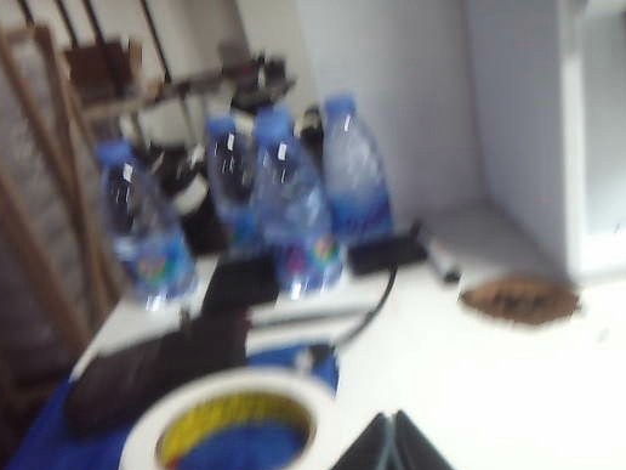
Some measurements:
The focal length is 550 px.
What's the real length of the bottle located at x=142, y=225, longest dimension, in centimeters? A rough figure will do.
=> 16 cm, roughly.
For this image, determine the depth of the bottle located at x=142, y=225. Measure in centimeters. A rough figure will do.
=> That's 55 cm.
